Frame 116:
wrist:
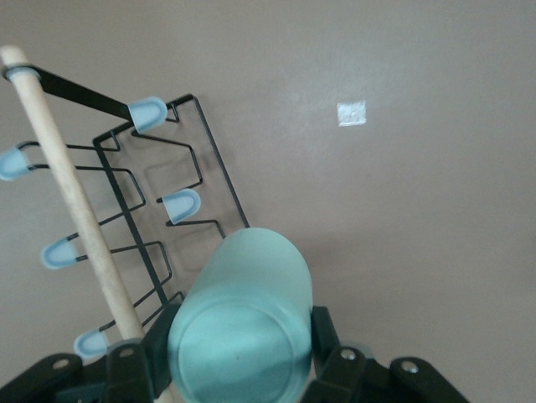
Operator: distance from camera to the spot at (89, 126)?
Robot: 15.3 inches
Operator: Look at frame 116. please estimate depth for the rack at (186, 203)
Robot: 9.1 inches
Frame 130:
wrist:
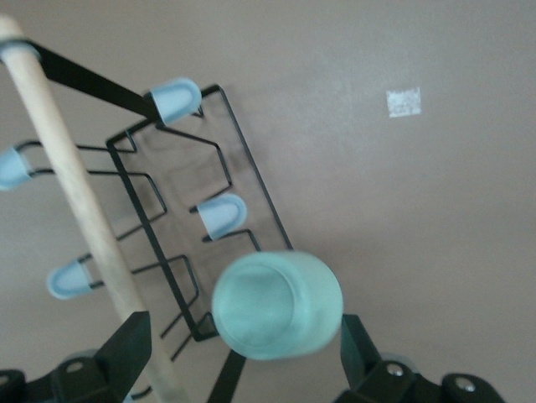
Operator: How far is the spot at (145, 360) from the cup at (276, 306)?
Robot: 3.2 inches
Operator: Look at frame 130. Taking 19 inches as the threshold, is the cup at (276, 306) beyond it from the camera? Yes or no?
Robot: no
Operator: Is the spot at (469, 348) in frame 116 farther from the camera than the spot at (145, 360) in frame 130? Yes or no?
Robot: yes
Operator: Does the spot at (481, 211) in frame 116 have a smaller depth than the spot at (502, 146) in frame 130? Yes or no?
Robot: no
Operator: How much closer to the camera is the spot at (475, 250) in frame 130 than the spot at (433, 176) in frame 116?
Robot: 2.0 inches
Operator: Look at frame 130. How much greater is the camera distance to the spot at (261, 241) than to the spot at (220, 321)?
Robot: 4.7 inches
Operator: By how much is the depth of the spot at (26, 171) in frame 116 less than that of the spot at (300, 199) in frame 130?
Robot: 3.3 inches
